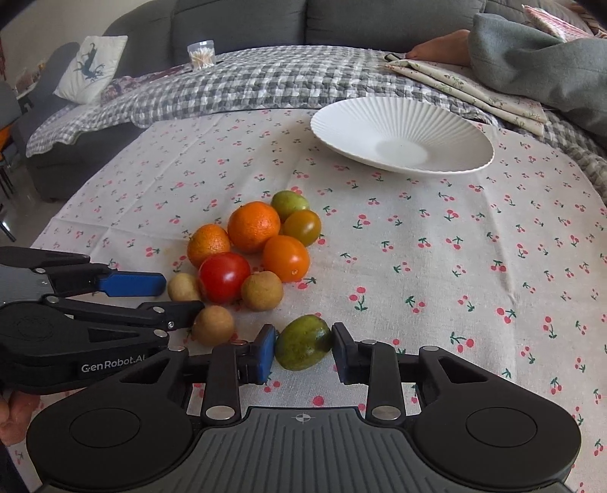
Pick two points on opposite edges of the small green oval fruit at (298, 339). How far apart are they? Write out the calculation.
Physical size ≈ 2.5 cm
Edges: (286, 326), (320, 361)
Apparent size = √((320 - 286)² + (361 - 326)²) = 49 px
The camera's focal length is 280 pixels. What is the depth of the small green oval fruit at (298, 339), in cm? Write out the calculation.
Distance from the camera = focal length × physical size / apparent size = 280 × 2.5 / 49 = 14.3 cm
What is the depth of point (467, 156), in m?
0.267
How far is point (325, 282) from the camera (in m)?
0.206
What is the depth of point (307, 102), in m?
0.423
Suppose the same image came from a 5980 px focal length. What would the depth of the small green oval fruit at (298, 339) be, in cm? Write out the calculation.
Distance from the camera = focal length × physical size / apparent size = 5980 × 2.5 / 49 = 305.1 cm
